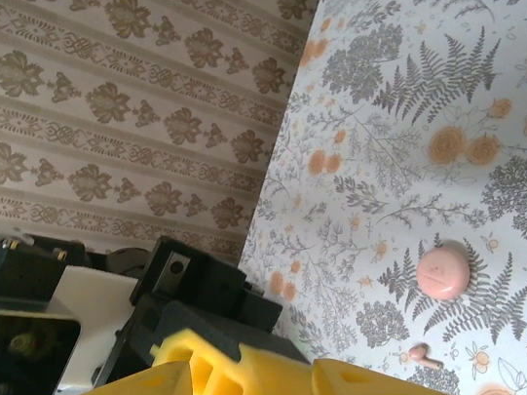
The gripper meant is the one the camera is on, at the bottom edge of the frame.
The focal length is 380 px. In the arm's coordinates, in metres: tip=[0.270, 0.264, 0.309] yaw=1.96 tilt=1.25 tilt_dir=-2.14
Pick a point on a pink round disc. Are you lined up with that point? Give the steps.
Pink round disc: at (441, 272)
Spot straight below the gripper: right of the picture
Gap right in the picture ≈ -0.112 m
Gap up in the picture ≈ 0.106 m
Picture right, in the arm's axes = (cos(yaw), sin(yaw)) = (cos(1.96), sin(1.96)) = (-0.379, 0.925)
Picture up, in the arm's axes = (-sin(yaw), cos(yaw)) = (-0.925, -0.379)
Move = gap right * picture right + gap up * picture up = -0.112 * (-0.379, 0.925) + 0.106 * (-0.925, -0.379) = (-0.056, -0.144) m
Goal = tip + move = (0.270, 0.264) + (-0.056, -0.144) = (0.214, 0.120) m
Distance to move = sqrt((-0.056)^2 + (-0.144)^2) = 0.155 m
Lined up (within 0.02 m)? 0.155 >= 0.02, so no
